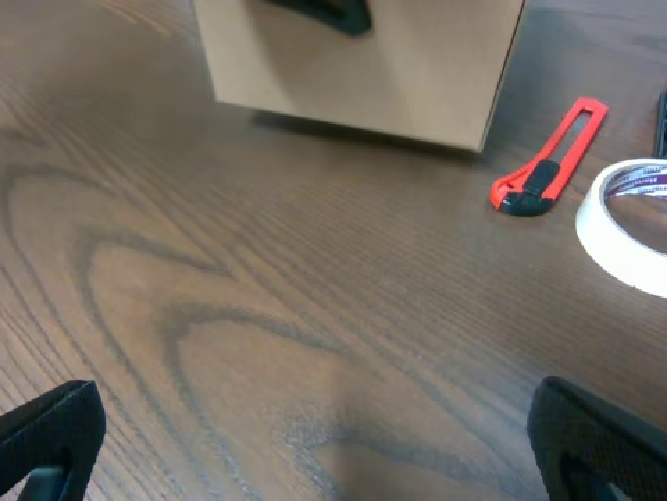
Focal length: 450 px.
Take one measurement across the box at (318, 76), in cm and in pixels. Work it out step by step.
Real size ≈ 19.4 cm
Edges: (210, 76), (503, 76)
Apparent size = 503 - 210 = 293 px
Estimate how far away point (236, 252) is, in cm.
28.3
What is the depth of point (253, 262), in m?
0.277
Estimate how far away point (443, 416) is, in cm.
21.1
